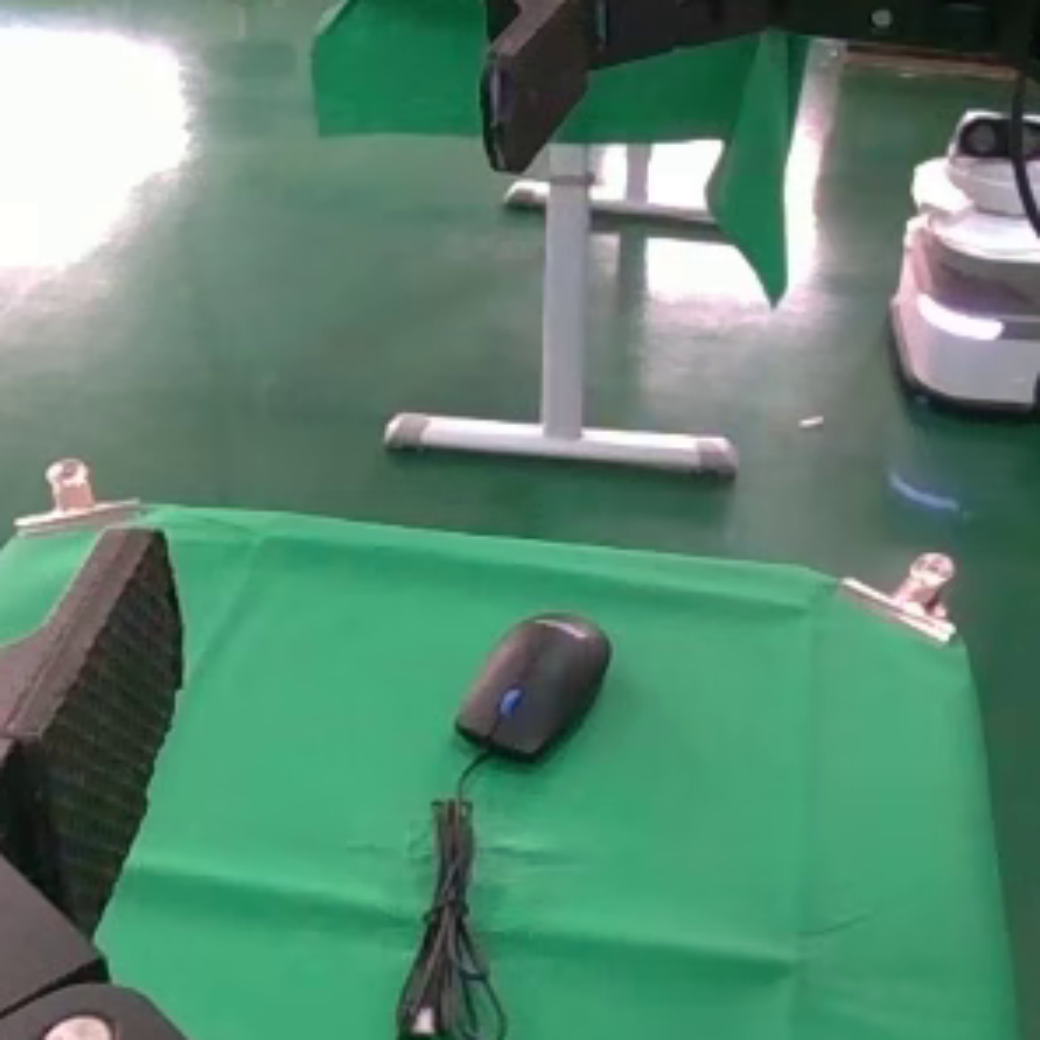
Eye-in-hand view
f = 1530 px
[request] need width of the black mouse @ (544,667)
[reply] 2.4 inches wide.
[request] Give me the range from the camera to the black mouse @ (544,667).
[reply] I'd say 32.3 inches.
